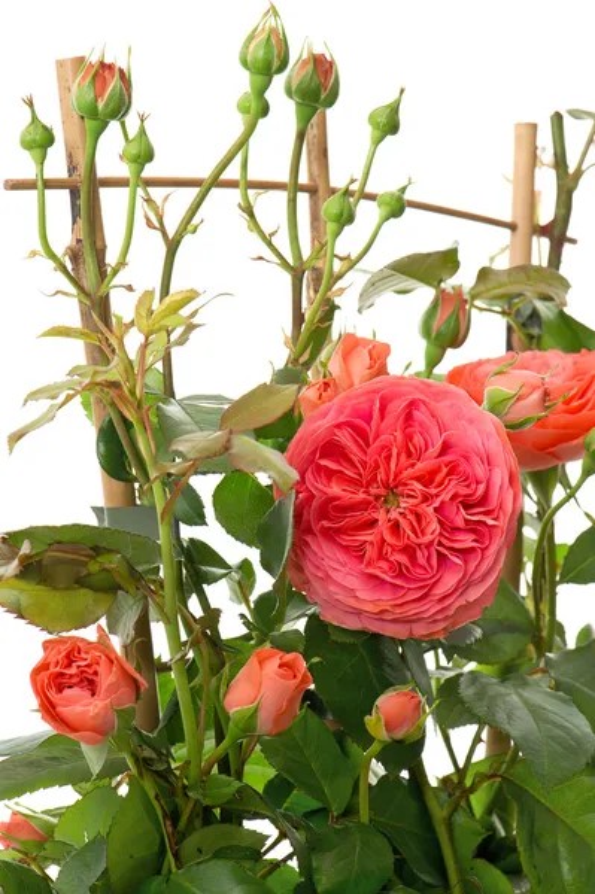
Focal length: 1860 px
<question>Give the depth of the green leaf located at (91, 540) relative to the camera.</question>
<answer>~643 millimetres</answer>
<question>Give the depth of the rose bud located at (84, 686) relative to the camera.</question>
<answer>~604 millimetres</answer>
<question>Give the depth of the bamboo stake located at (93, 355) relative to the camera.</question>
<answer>~709 millimetres</answer>
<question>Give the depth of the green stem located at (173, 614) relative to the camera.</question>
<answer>~621 millimetres</answer>
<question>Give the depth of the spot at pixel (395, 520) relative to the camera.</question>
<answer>~640 millimetres</answer>
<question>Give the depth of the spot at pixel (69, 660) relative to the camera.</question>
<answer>~605 millimetres</answer>
